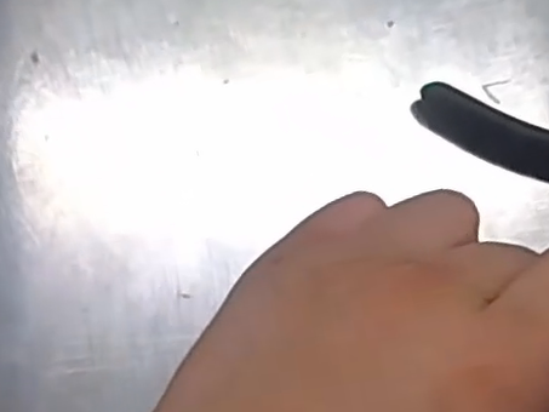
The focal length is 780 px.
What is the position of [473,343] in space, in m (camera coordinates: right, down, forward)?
(0.040, 0.028, 0.158)

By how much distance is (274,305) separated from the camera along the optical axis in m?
0.18

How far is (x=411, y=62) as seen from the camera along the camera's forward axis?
0.45 metres

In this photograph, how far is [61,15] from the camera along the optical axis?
1.104 ft

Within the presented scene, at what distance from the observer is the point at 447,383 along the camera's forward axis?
0.15 metres

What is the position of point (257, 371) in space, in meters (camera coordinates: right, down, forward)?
(-0.004, 0.036, 0.168)

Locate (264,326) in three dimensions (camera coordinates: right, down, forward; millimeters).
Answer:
(-2, 27, 175)

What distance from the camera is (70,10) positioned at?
342mm

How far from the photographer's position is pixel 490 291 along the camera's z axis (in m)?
0.17

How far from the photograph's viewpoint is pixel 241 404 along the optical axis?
0.17 metres

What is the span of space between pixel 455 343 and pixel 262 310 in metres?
0.04

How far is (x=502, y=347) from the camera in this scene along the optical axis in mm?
158

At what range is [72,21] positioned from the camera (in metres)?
0.34
